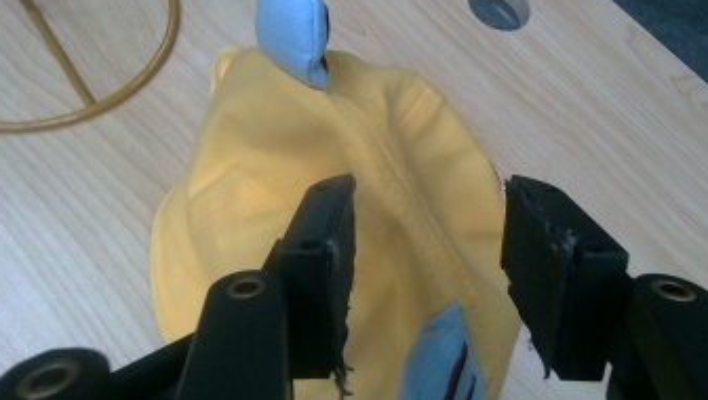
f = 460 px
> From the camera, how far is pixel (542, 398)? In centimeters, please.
The range from the camera to pixel (542, 398) is 25cm.
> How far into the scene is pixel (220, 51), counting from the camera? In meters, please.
The camera is separated from pixel (220, 51) by 0.29m.
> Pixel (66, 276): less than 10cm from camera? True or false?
false
